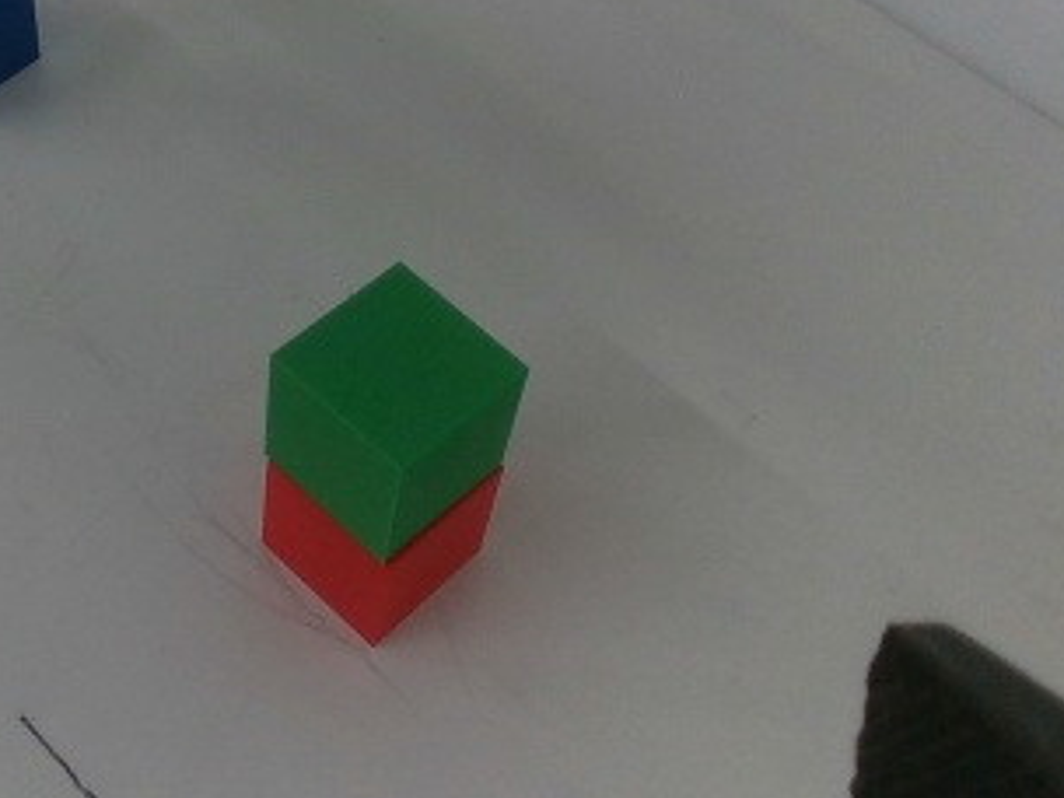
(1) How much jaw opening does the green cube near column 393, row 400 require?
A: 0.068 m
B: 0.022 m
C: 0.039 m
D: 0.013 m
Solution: A: 0.068 m
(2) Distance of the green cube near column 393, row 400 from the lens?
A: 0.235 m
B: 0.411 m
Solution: B: 0.411 m
